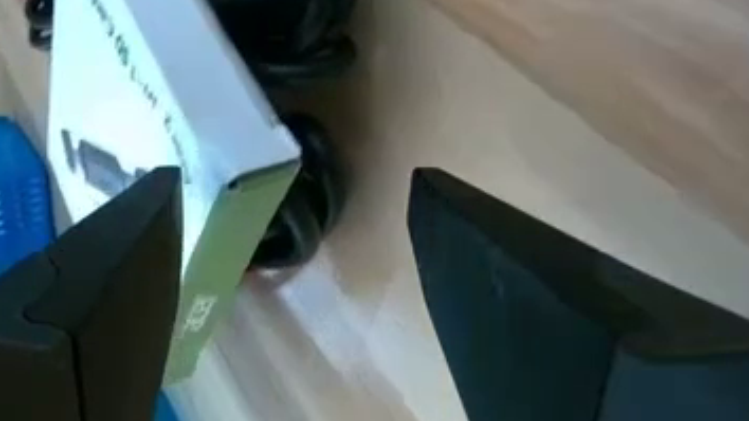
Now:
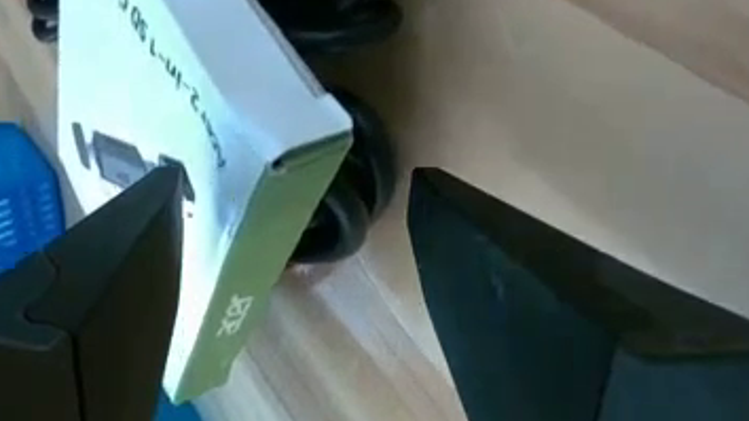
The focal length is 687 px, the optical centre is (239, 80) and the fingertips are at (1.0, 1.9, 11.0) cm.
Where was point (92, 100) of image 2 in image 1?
[79, 112]
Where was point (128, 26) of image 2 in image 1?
[112, 51]
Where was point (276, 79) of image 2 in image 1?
[236, 109]
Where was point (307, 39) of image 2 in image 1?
[271, 71]
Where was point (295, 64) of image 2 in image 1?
[254, 97]
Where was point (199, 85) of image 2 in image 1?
[171, 110]
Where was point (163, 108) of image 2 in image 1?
[141, 126]
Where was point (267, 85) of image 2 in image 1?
[227, 114]
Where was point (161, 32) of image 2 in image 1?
[141, 60]
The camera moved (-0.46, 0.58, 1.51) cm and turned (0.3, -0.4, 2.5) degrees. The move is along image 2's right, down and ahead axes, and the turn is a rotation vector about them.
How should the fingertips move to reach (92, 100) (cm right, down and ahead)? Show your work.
In image 1: (79, 112)
Lens distortion: small
Without the rotation = (79, 112) rotated by (-0.3, 0.4, -2.5) degrees = (86, 122)
Disparity in y = 122 - 100 = 22 px
Pixels from centre = 122 - 80 = 42 px
Depth = (focal length · move down - pixels from centre · move ahead) / disparity = (687 · 0.58 - 42 · 1.51) / 22 = (398.46 - 63.42) / 22 = 335.04 / 22 = 15.2 cm
Right of the camera = (x - centre x) · depth / focal length = (92 - 239) · 15.2 / 687 = -3.3 cm
Down from the camera = (y - centre y) · depth / focal length = (100 - 80) · 15.2 / 687 = 0.4 cm
Offset = (right, down, depth) - fingertips = (-3.3, 0.4, 15.2) - (1.0, 1.9, 11.0) = (-4.3, -1.5, 4.2) cm
Would the fingertips close on that exact spot? no
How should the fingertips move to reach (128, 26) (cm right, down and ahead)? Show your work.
In image 1: (112, 51)
Lens distortion: small
Without the rotation = (112, 51) rotated by (-0.3, 0.4, -2.5) degrees = (116, 60)
Disparity in y = 60 - 26 = 34 px
Pixels from centre = 60 - 80 = -20 px
Depth = (focal length · move down - pixels from centre · move ahead) / disparity = (687 · 0.58 - (-20) · 1.51) / 34 = (398.46 - (-30.2)) / 34 = 428.66 / 34 = 12.6 cm
Right of the camera = (x - centre x) · depth / focal length = (128 - 239) · 12.6 / 687 = -2.0 cm
Down from the camera = (y - centre y) · depth / focal length = (26 - 80) · 12.6 / 687 = -1.0 cm
Offset = (right, down, depth) - fingertips = (-2.0, -1.0, 12.6) - (1.0, 1.9, 11.0) = (-3.0, -2.9, 1.6) cm
Would the fingertips close on that exact spot? no
